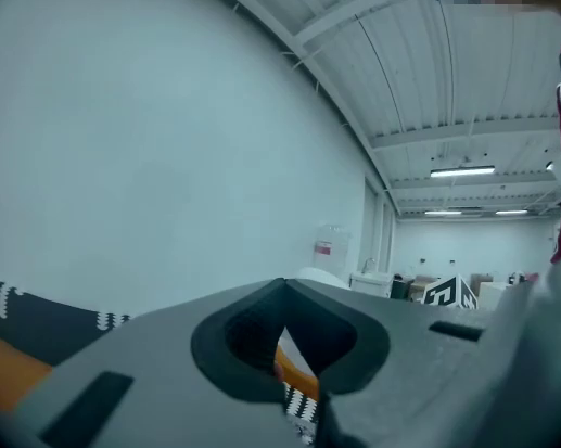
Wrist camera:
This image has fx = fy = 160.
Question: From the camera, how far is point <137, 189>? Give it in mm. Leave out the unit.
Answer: 524

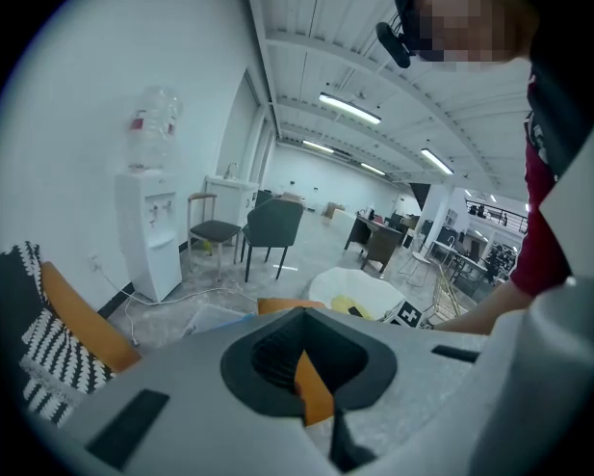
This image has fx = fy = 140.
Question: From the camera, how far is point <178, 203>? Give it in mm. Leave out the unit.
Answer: 1124

